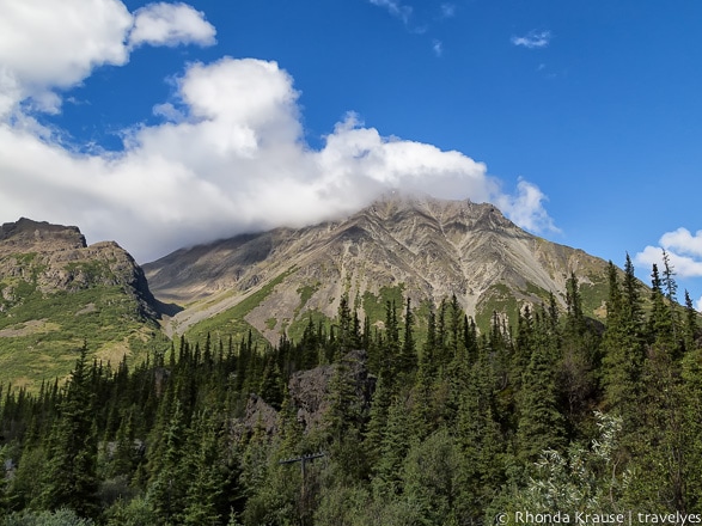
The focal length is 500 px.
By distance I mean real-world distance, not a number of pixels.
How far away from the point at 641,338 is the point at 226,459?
61942mm

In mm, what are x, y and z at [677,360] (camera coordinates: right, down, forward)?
(49203, 14692, 73219)

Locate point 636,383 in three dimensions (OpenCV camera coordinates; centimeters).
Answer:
(3522, 1480, 6011)

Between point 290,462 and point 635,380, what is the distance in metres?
43.8

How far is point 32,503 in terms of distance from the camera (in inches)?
2006

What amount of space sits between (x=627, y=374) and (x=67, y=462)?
212ft

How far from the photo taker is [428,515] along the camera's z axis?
49264mm

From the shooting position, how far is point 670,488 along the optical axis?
734 inches

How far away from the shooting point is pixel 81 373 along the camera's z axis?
238 feet

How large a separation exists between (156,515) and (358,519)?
19.0 metres

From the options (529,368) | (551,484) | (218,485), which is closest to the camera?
(551,484)

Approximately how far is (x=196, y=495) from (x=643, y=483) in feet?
122

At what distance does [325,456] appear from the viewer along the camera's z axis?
58934mm

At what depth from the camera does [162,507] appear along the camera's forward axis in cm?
4668

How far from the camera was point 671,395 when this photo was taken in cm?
2170

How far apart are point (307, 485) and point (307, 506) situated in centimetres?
196

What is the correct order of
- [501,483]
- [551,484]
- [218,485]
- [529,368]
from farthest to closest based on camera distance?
[529,368], [501,483], [218,485], [551,484]

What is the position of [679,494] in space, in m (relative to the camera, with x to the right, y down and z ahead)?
(12.31, 8.66, 18.21)

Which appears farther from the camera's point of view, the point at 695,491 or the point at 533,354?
the point at 533,354

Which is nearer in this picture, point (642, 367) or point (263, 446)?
point (642, 367)

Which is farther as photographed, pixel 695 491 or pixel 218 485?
pixel 218 485

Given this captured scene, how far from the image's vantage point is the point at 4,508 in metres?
43.6

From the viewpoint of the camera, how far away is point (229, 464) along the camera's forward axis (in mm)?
47590
